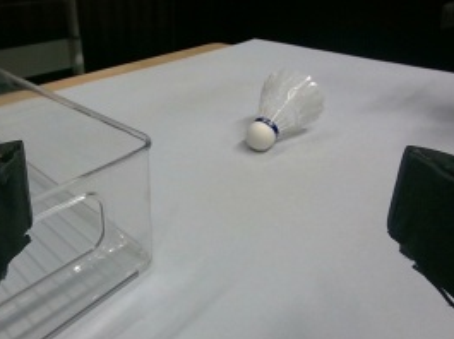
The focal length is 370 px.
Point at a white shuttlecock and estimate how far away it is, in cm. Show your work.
Position in the image: (292, 96)
Edges: (250, 123), (315, 84)
Size in the image = sqrt((315 - 250)^2 + (123 - 84)^2) = 76 px
Real size: about 7.2 cm
Distance = focal length * real size / size in the image = 370 * 7.2 / 76 = 35.1 cm
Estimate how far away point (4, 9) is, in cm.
172.6
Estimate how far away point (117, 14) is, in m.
2.452
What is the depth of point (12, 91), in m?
0.278
